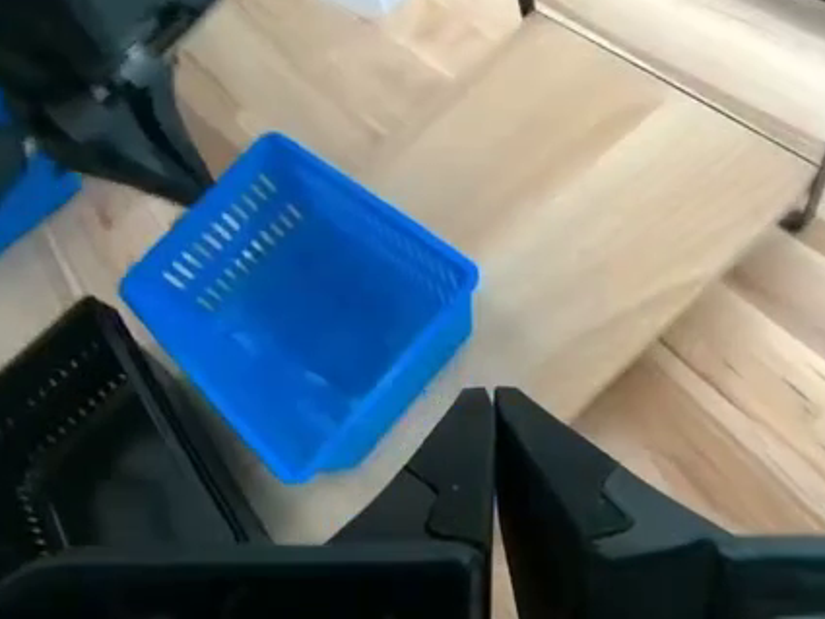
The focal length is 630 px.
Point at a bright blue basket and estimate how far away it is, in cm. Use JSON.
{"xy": [311, 325], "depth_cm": 33.3}
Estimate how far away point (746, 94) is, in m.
0.373
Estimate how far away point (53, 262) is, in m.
0.496
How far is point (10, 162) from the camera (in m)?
0.279
